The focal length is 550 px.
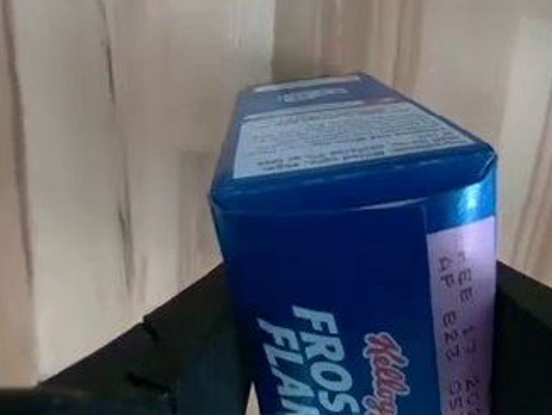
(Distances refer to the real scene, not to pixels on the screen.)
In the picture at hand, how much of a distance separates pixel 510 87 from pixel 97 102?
0.152 metres

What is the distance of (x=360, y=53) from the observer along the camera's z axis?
0.643ft

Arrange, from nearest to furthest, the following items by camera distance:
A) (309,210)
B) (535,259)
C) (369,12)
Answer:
1. (309,210)
2. (369,12)
3. (535,259)

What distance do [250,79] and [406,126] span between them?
11.3 cm

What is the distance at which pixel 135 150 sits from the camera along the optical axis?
20.7 cm

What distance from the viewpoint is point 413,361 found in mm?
83

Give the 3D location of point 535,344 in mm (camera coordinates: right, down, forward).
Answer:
(35, 18, 73)

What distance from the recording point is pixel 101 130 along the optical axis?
0.672 feet

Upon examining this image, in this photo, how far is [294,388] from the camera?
3.46 inches

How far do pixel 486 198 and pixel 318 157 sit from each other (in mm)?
26

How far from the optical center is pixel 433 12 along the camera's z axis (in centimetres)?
19.2

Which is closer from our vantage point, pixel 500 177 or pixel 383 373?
pixel 383 373

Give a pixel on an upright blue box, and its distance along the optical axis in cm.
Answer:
(357,281), 7.9 cm

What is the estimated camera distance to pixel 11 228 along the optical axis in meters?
0.216

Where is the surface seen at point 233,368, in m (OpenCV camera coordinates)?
(-0.006, 0.024, 0.086)

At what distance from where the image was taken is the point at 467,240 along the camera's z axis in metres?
0.078

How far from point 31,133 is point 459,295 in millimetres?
175

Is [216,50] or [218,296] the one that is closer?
[218,296]
